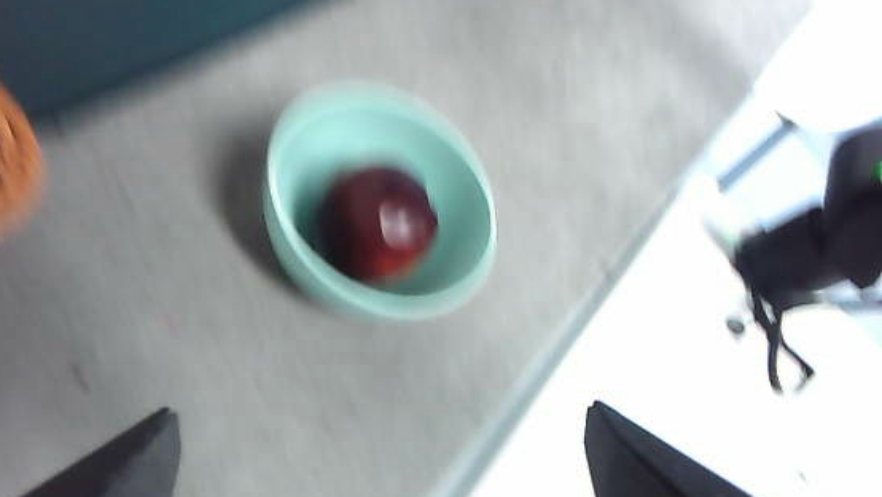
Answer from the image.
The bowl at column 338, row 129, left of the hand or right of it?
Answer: Pretty sure it's left.
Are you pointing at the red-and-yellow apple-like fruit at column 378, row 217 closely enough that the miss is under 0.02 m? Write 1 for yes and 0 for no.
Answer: 0
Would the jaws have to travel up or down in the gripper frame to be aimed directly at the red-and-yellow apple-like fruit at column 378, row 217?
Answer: Move the gripper down.
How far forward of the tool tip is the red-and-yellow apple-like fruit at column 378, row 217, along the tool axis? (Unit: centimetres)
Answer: 22.4 cm in the pointing direction.
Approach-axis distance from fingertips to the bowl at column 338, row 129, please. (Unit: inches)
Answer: 10.8 in in the pointing direction.
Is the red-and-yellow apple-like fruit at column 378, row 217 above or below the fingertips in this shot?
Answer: The red-and-yellow apple-like fruit at column 378, row 217 appears above the fingertips in the shot.
